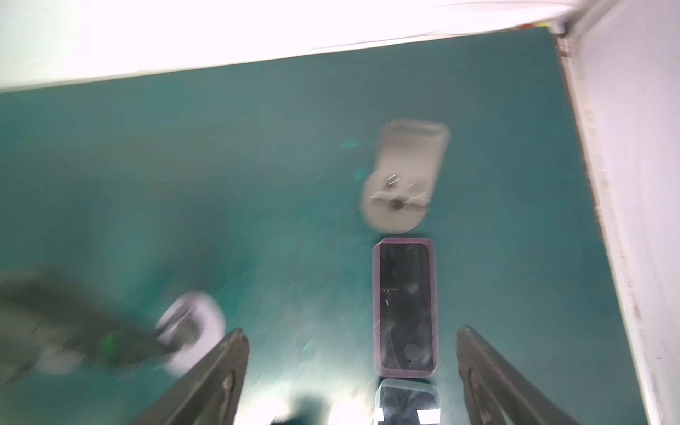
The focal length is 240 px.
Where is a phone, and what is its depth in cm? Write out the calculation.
Location: (404, 270)
Edge pixels: (373, 308), (436, 307)
Apparent size = √((436 - 373)² + (308 - 307)²) = 63 px
True size ≈ 7.9 cm
Distance from the camera = focal length · true size / apparent size = 240 · 7.9 / 63 = 30.1 cm
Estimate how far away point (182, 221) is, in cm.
33.3
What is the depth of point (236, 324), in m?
0.31
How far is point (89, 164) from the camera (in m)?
0.35
